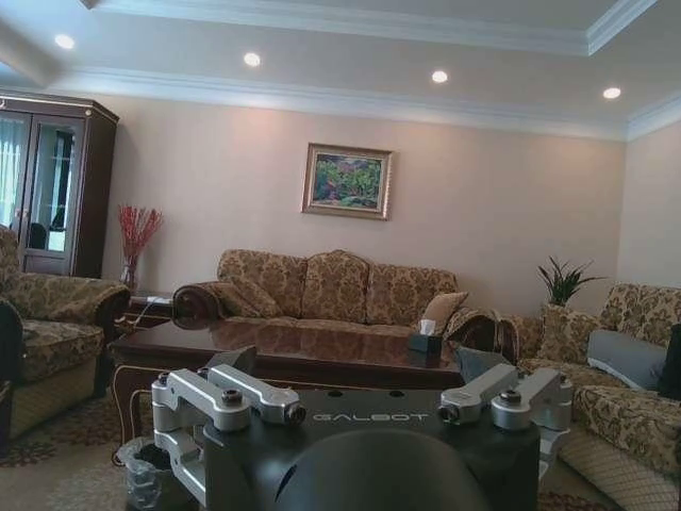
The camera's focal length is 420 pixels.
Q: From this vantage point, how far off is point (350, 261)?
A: Its depth is about 3605 millimetres.
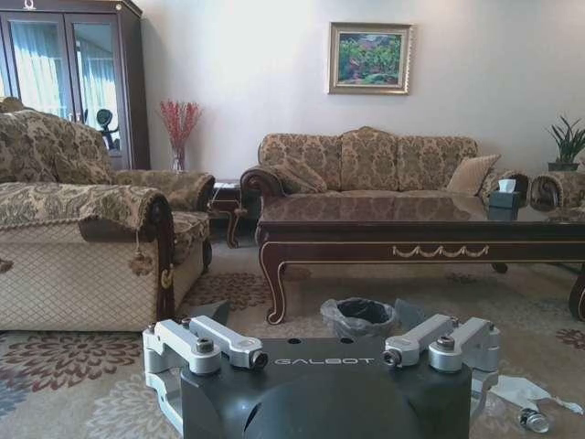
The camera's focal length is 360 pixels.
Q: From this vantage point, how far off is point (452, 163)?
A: Its depth is about 3338 millimetres.
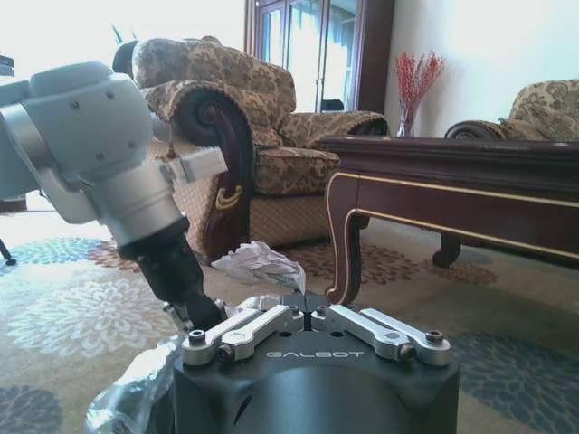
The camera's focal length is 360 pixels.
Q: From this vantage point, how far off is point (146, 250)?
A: Its depth is about 303 millimetres.
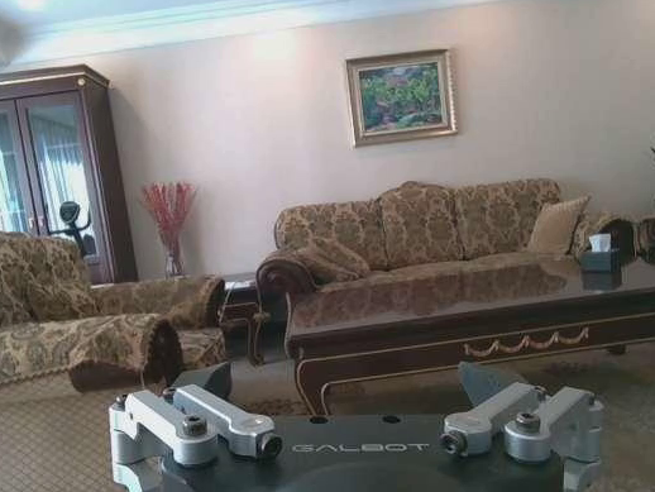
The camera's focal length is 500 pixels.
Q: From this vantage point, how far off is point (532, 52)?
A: Its depth is about 3808 millimetres.
